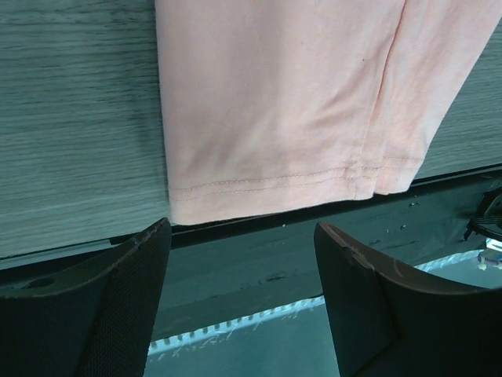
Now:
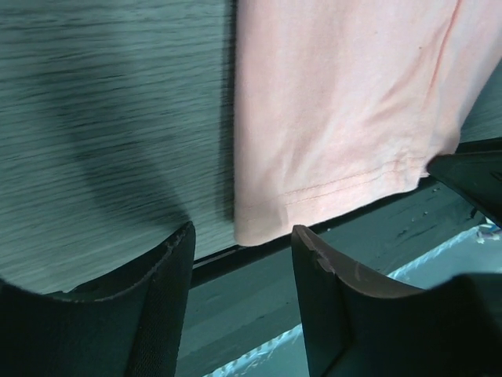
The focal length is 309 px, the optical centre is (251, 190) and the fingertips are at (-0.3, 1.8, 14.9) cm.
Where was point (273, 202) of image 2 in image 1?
[204, 189]
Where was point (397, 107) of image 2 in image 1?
[341, 115]
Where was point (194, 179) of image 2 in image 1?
[133, 159]
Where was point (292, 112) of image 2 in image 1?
[218, 110]
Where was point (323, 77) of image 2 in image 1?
[247, 80]
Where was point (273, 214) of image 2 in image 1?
[204, 200]
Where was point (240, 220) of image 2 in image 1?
[172, 200]
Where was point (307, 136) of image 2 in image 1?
[235, 133]
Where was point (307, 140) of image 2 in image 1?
[234, 136]
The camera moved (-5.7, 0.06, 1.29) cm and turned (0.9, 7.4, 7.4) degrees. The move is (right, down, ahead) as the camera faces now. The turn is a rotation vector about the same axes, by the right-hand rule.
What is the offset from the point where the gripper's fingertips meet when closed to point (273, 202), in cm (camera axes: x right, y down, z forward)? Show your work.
Match in image 1: (204, 189)
Lens distortion: small
Corrected for the turn = (204, 189) rotated by (-0.9, -7.4, -7.4) degrees = (163, 203)
Disparity in x = 163 − 273 = -110 px
Pixels from centre = 163 − 251 = -88 px
Depth = (focal length × move right − pixels from centre × move ahead) / disparity = (309 × (-5.7) − (-88) × 1.29) / (-110) = (-1761.3 − (-113.52)) / (-110) = -1647.78 / (-110) = 15.0 cm
Right of the camera = (x − centre x) × depth / focal length = (273 − 251) × 15.0 / 309 = 1.1 cm
Down from the camera = (y − centre y) × depth / focal length = (202 − 190) × 15.0 / 309 = 0.6 cm
Offset = (right, down, depth) − fingertips = (1.1, 0.6, 15.0) − (-0.3, 1.8, 14.9) = (1.4, -1.2, 0.1) cm
Between the fingers? maybe
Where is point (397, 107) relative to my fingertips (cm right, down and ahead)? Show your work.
Match in image 1: (341, 115)
Lens distortion: small
Corrected for the turn = (341, 115) rotated by (-0.9, -7.4, -7.4) degrees = (289, 114)
Disparity in x = 289 − 397 = -108 px
Pixels from centre = 289 − 251 = 38 px
Depth = (focal length × move right − pixels from centre × move ahead) / disparity = (309 × (-5.7) − 38 × 1.29) / (-108) = (-1761.3 − 49.02) / (-108) = -1810.32 / (-108) = 16.8 cm
Right of the camera = (x − centre x) × depth / focal length = (397 − 251) × 16.8 / 309 = 7.9 cm
Down from the camera = (y − centre y) × depth / focal length = (107 − 190) × 16.8 / 309 = -4.5 cm
Offset = (right, down, depth) − fingertips = (7.9, -4.5, 16.8) − (-0.3, 1.8, 14.9) = (8.2, -6.3, 1.9) cm
Between the fingers? no
